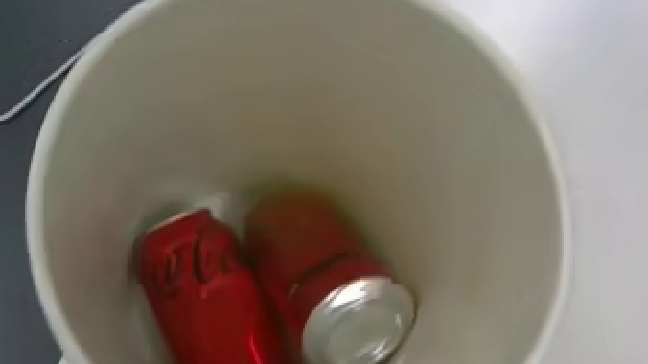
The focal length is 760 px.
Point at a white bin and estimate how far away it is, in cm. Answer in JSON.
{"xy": [313, 94], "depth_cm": 36.7}
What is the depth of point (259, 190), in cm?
45.8
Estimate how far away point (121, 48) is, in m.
0.289
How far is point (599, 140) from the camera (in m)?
0.573
